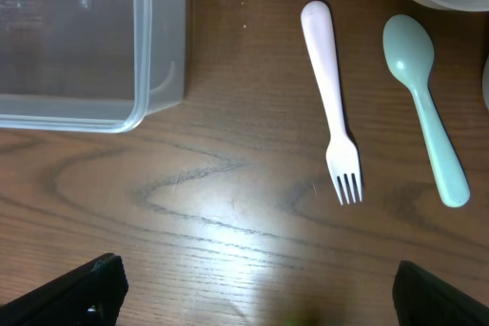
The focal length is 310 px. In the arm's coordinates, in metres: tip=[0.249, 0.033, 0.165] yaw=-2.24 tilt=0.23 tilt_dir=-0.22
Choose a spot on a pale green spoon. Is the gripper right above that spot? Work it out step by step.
Pale green spoon: pixel (406, 41)
Spot straight below the gripper: (277, 165)
Gap right in the picture ~ 0.094 m
Gap up in the picture ~ 0.097 m
Picture right, in the arm's axes = (cos(yaw), sin(yaw)) = (cos(-2.24), sin(-2.24)) = (-0.620, -0.784)
Picture up, in the arm's axes = (-sin(yaw), cos(yaw)) = (0.784, -0.620)
Move = gap right * picture right + gap up * picture up = 0.094 * (-0.620, -0.784) + 0.097 * (0.784, -0.620) = (0.018, -0.134) m
New position = tip + move = (0.249, 0.033) + (0.018, -0.134) = (0.267, -0.101) m
Distance to move = sqrt(0.018**2 + (-0.134)**2) = 0.135 m
Lined up (within 0.02 m)? 0.135 >= 0.02, so no
